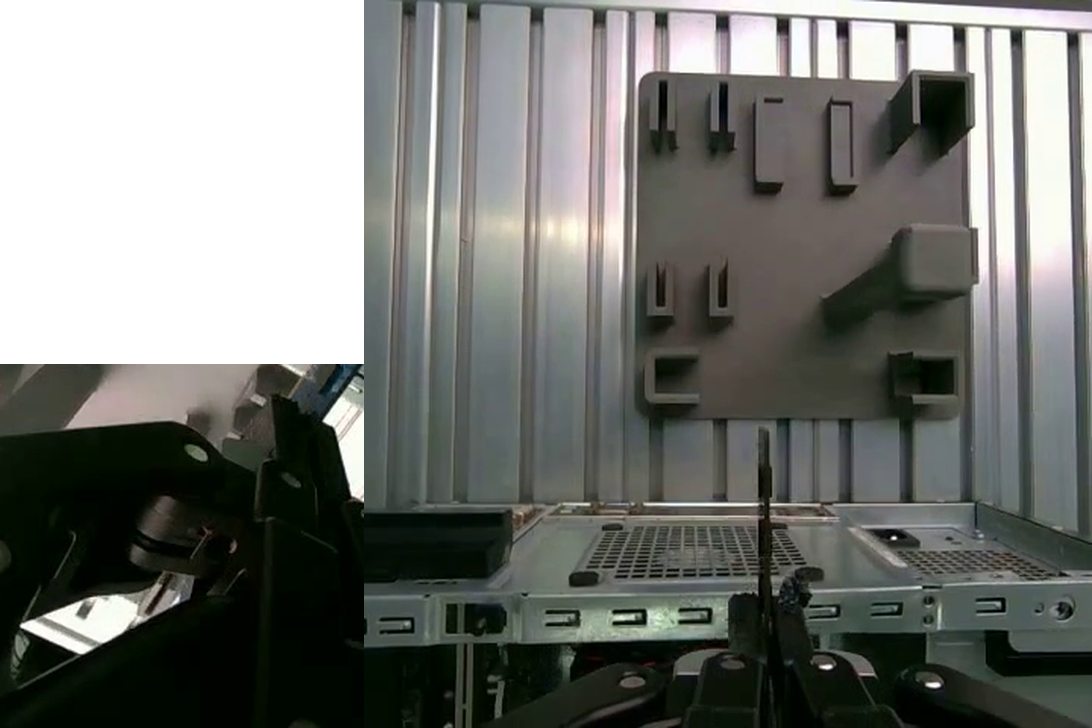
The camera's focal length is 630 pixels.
Q: depth of the spot at (295, 483)
In millimeters, please. Digits only.
A: 120
Q: From where this photo was taken, how far away is the spot at (320, 580)? In millimeters, please. Digits only.
A: 90
Q: Which one is closer to the lens, the spot at (194, 560) or the spot at (144, 635), in this image?
A: spot at (144, 635)
Q: What is the depth value of the spot at (110, 678)? In millimeters, please. Digits only.
A: 72
Q: Let me know the depth of the spot at (68, 524). In millimeters, please. Digits only.
A: 95
